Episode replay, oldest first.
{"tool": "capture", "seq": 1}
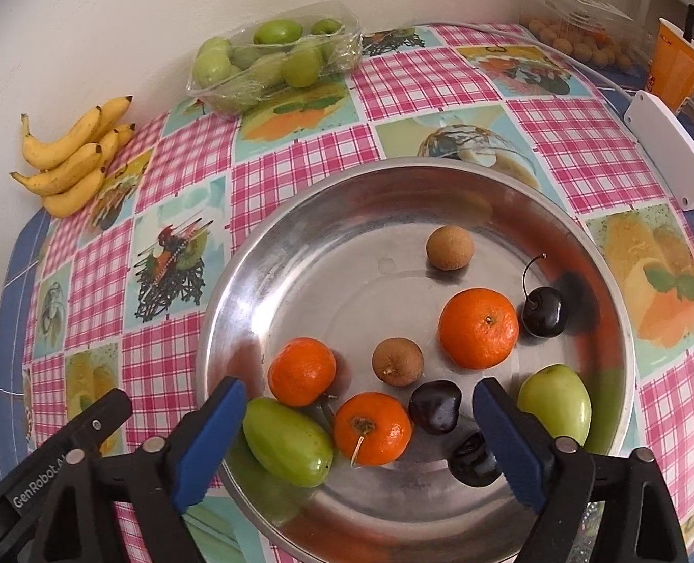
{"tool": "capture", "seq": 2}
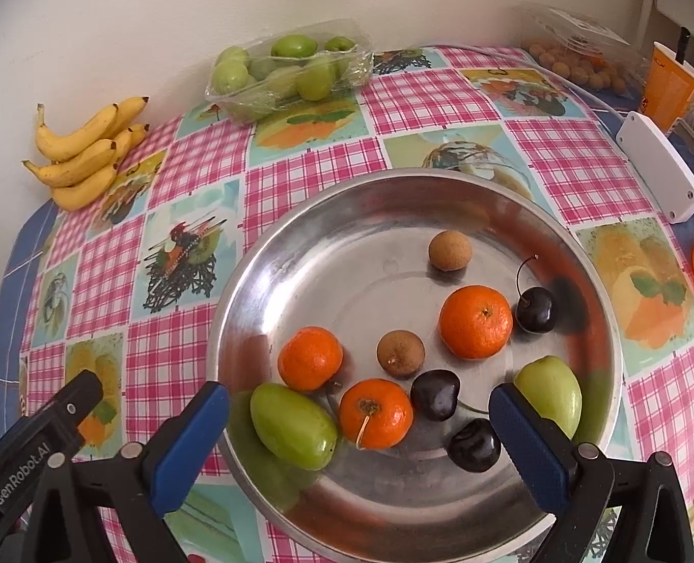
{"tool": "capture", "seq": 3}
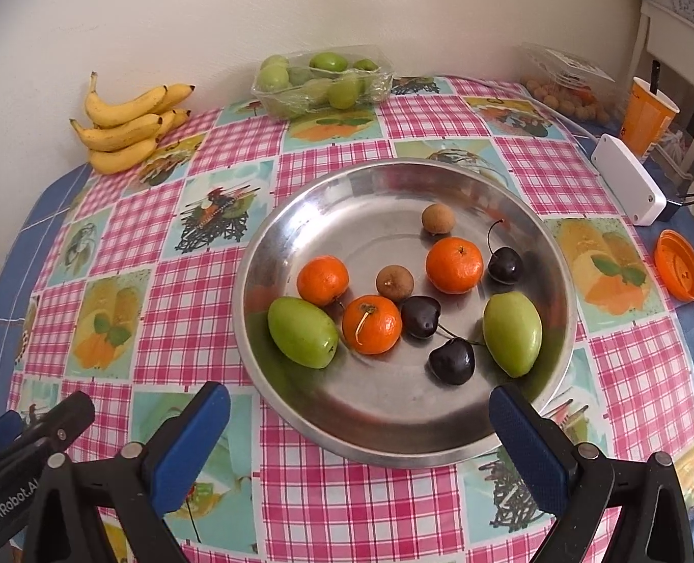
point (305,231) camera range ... 25.4 centimetres
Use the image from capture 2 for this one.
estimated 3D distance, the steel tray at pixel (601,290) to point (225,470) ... 25.7 centimetres
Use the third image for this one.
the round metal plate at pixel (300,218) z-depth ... 25.0 centimetres
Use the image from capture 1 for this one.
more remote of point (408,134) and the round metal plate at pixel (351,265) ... point (408,134)
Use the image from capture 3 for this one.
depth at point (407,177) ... 26.0 centimetres
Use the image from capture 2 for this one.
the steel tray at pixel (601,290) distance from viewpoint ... 13.7 centimetres
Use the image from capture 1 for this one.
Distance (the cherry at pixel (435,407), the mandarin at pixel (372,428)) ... 3.2 centimetres
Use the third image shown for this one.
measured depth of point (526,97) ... 35.4 centimetres
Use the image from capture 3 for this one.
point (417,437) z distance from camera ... 16.4 centimetres
